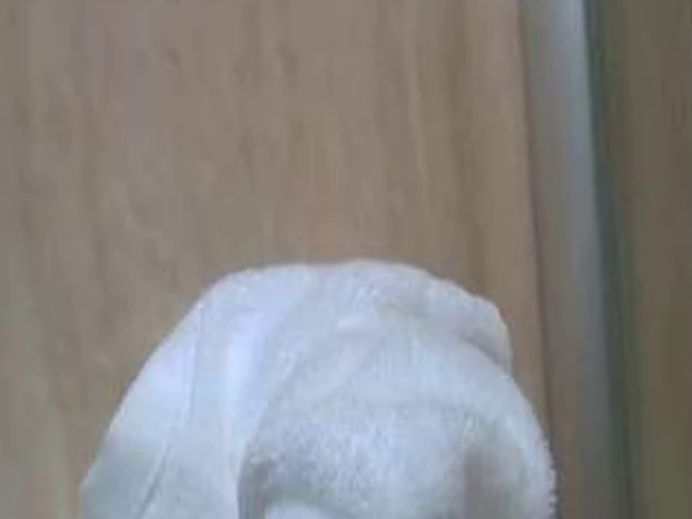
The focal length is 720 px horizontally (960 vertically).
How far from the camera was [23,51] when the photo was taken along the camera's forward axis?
0.762 feet

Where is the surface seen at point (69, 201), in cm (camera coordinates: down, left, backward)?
(-1.5, 9.5, -24.1)

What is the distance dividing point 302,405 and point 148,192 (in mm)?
107

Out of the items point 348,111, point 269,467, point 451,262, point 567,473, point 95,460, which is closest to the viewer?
point 269,467

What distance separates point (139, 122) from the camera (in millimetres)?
265

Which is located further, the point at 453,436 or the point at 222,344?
the point at 222,344

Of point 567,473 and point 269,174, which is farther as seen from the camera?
point 567,473

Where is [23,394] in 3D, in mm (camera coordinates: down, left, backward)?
(33, 105, -222)

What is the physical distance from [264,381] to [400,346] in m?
0.04

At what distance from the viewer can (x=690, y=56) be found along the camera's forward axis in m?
0.45

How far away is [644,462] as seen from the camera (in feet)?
1.61

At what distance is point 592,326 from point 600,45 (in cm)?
14.0

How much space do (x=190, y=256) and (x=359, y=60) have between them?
0.433 feet

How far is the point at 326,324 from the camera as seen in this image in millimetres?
228

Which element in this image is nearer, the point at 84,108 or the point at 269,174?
the point at 84,108

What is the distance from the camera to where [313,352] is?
8.43 inches

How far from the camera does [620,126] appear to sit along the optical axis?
0.51 m

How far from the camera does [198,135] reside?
28.5 centimetres

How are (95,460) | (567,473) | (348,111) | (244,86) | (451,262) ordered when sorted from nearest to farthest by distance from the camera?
(95,460) → (244,86) → (348,111) → (451,262) → (567,473)

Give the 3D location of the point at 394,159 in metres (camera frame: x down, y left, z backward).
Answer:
(-0.038, -0.024, -0.384)

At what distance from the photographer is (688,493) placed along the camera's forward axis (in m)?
0.47

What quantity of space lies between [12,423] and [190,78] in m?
0.12

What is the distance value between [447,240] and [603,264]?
13.9 cm
